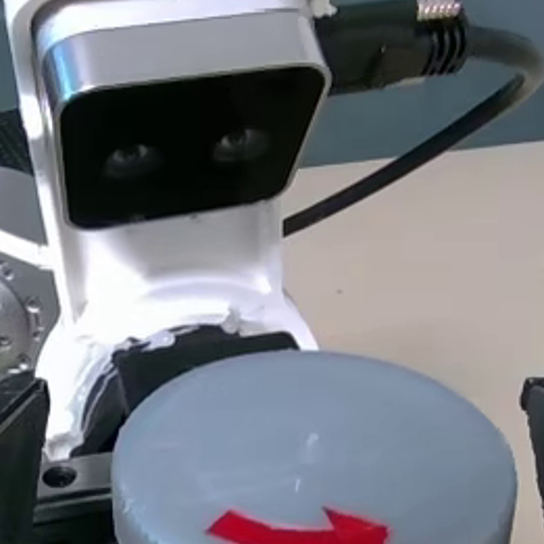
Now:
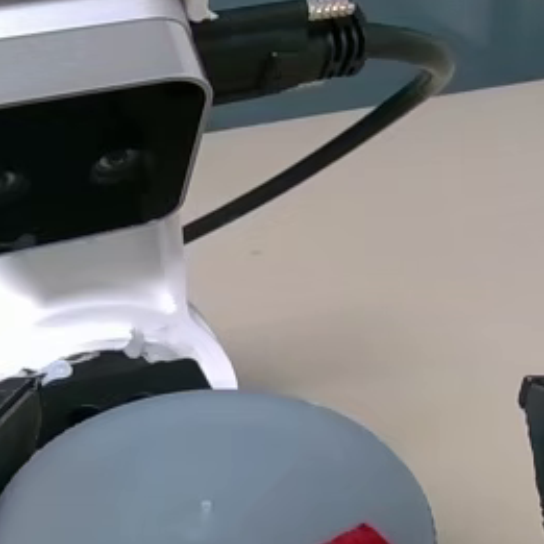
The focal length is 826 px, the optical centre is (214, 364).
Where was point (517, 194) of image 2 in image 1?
out of view
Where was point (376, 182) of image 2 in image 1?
[459, 222]
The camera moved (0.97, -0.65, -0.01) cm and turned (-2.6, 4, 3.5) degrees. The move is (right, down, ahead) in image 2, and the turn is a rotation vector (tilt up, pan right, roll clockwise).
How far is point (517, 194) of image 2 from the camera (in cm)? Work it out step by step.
In image 1: out of view, so can't triangulate
Depth by eye: about 51.5 cm
